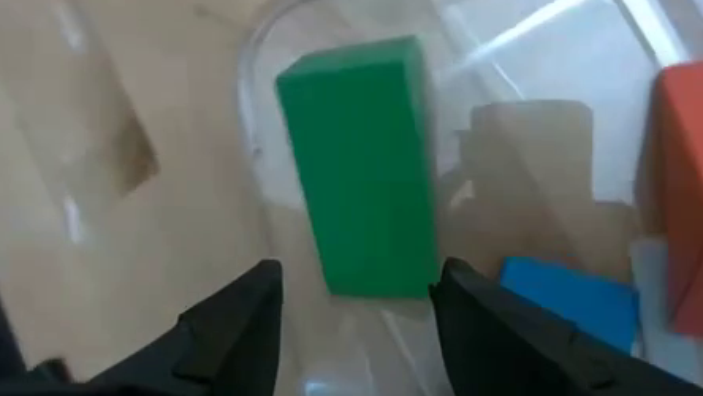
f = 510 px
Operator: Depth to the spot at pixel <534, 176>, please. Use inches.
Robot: 4.9 inches
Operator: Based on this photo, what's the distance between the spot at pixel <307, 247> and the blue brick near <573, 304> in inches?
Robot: 2.7 inches
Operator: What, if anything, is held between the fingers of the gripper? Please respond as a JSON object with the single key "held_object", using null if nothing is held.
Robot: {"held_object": null}
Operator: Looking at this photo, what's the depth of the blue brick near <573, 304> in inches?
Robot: 4.6 inches
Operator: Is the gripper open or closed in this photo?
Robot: The gripper is open.
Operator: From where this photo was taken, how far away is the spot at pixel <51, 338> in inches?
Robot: 6.9 inches
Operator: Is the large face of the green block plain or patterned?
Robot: The large face of the green block is plain, with no visible pattern.
